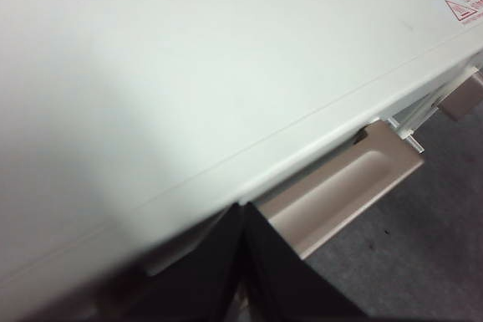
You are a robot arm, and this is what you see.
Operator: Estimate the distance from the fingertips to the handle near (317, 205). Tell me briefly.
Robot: The handle near (317, 205) sits 30 millimeters from the gripper's fingertips.
